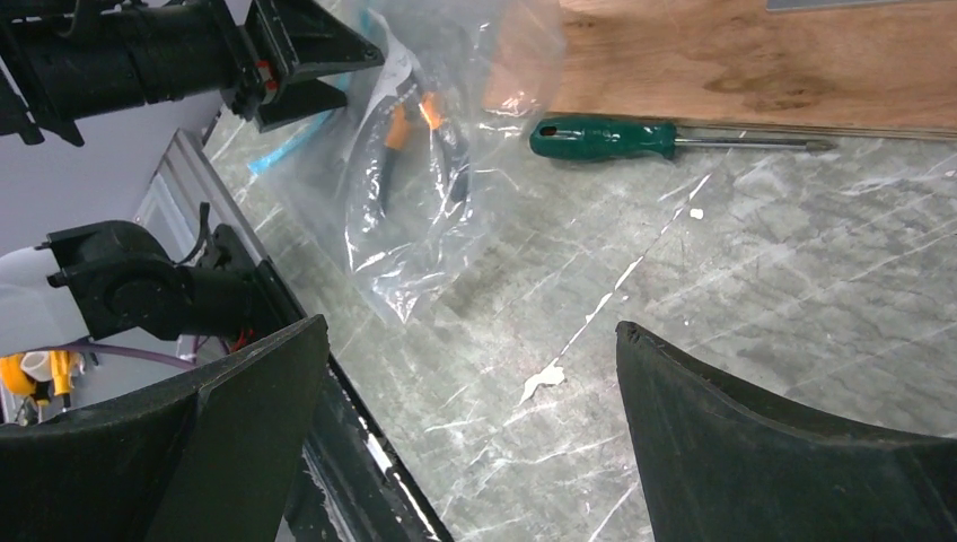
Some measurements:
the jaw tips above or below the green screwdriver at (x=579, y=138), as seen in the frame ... Below.
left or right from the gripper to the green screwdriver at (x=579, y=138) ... Right.
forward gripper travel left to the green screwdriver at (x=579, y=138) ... 16 cm.
